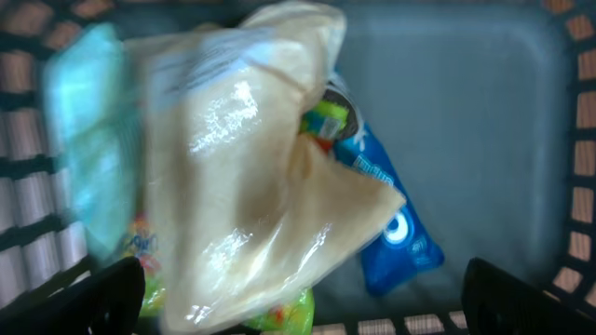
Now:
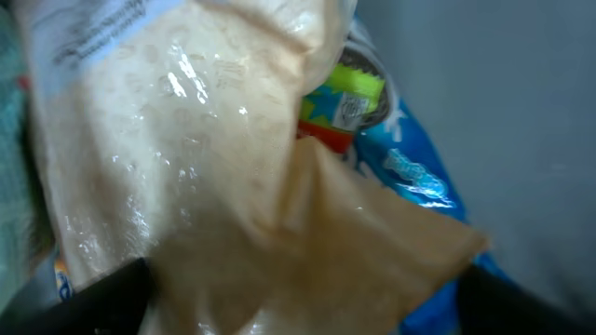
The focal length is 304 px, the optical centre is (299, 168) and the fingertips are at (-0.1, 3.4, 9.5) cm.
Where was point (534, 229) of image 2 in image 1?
[464, 221]
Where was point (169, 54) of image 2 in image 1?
[237, 91]
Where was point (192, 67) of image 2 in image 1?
[249, 97]
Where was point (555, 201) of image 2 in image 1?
[477, 201]
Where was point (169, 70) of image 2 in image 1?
[237, 98]
